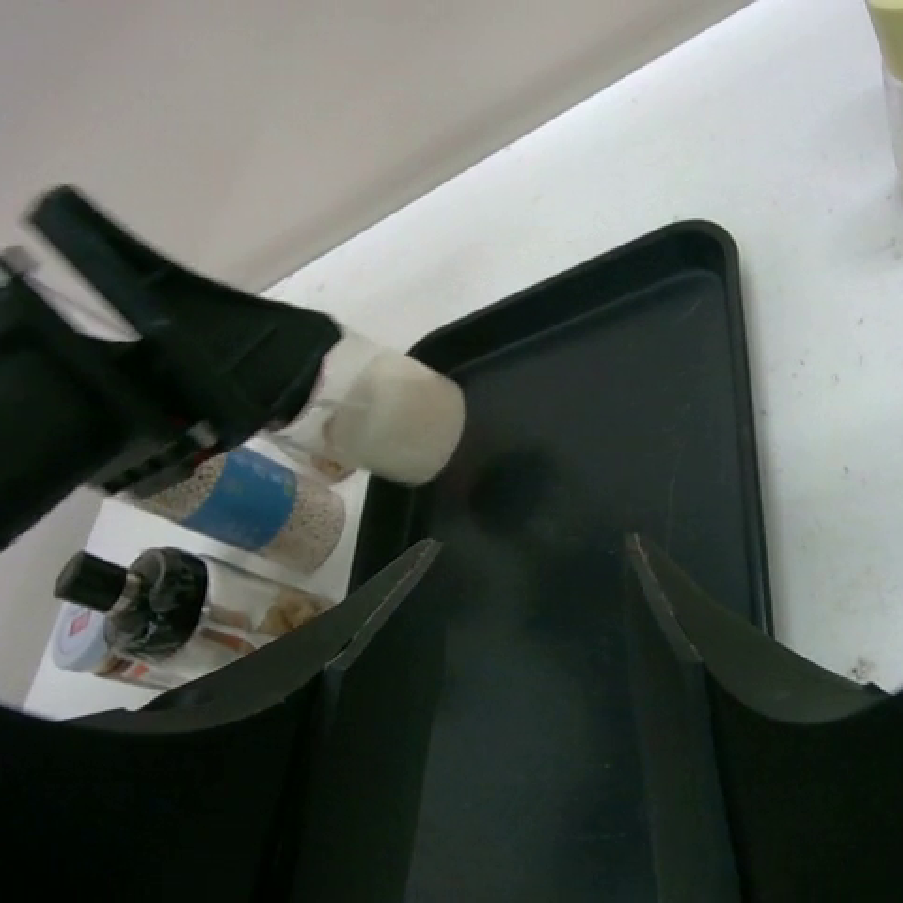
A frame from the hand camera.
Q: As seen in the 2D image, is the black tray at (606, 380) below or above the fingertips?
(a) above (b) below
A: (a) above
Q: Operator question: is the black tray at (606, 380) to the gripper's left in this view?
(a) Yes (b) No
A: (b) No
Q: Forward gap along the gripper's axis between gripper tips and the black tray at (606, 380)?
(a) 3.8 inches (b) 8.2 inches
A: (b) 8.2 inches
